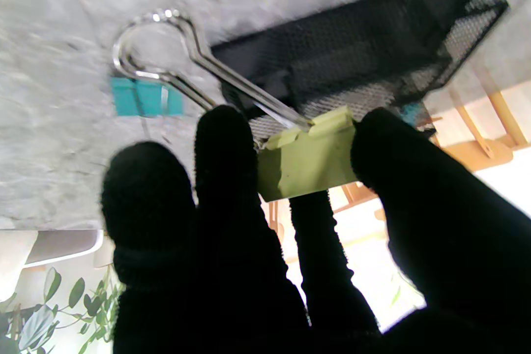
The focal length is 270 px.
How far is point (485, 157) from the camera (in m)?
0.41
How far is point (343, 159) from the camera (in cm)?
10.3
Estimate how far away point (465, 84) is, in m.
0.38
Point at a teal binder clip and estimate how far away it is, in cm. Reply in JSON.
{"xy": [146, 96], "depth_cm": 20.8}
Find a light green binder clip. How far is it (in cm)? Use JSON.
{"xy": [308, 160], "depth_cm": 11.0}
